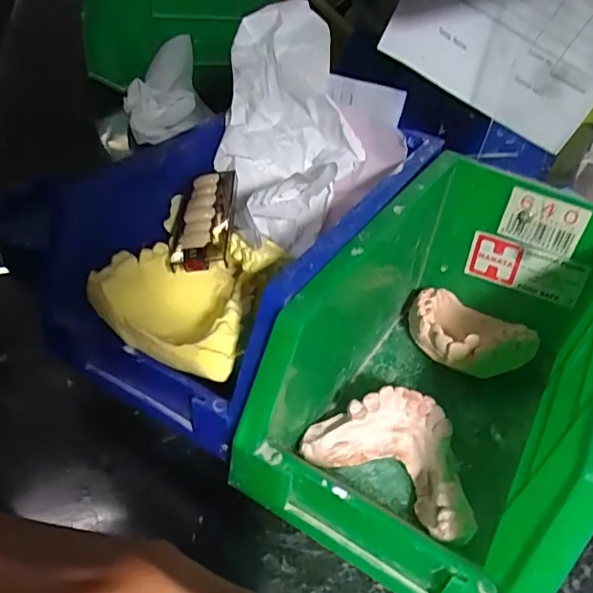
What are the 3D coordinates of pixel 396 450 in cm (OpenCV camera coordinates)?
(4.1, 6.3, 21.6)

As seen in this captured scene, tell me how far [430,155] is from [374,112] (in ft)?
0.115

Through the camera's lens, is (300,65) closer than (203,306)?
No

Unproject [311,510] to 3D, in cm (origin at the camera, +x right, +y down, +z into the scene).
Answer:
(0.5, 7.2, 17.7)

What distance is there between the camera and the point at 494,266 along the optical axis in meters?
0.270

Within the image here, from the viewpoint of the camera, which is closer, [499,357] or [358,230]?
[358,230]

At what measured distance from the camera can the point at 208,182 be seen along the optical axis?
0.230 meters

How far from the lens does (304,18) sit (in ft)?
0.844

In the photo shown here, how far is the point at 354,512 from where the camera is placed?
164 mm

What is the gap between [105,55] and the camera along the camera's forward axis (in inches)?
25.14

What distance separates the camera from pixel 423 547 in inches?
6.12

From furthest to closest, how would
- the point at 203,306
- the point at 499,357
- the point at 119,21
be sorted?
the point at 119,21 → the point at 499,357 → the point at 203,306

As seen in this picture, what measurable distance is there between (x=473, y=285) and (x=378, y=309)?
0.069 meters

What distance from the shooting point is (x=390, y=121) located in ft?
0.827

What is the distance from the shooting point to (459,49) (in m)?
0.256

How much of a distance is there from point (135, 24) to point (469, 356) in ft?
1.554

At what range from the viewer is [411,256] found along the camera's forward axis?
0.260 m

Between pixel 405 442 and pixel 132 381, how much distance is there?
0.113 m

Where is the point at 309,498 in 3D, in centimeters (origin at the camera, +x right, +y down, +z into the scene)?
(0.4, 6.7, 17.5)

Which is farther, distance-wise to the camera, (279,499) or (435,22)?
(435,22)

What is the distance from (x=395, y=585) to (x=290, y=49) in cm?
23.0

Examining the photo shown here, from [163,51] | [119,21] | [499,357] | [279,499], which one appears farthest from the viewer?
[119,21]

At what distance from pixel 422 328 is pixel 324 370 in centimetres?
7.3
